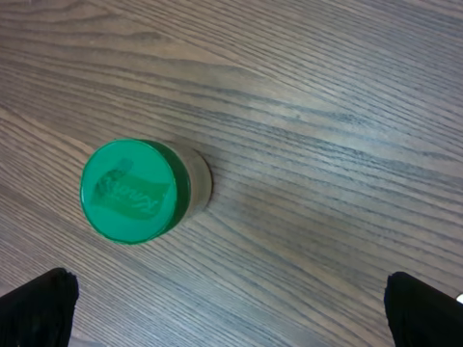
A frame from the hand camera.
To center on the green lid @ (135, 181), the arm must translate left.
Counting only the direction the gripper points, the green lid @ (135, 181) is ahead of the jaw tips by 4 in.
